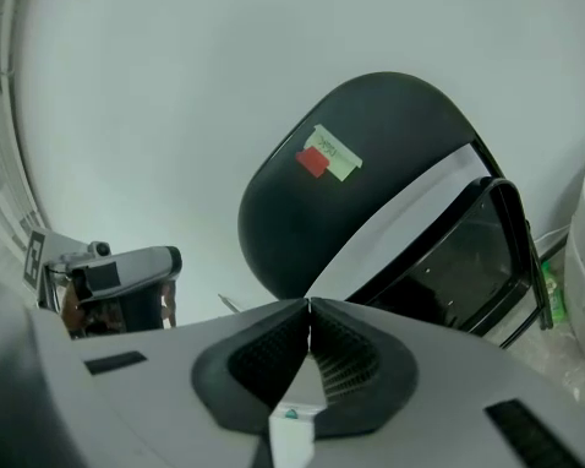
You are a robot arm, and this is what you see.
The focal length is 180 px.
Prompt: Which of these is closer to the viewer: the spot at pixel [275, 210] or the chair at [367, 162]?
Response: The chair at [367, 162].

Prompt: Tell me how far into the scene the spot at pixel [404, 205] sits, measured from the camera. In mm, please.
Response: 354 mm.

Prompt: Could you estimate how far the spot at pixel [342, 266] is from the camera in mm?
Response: 517 mm.

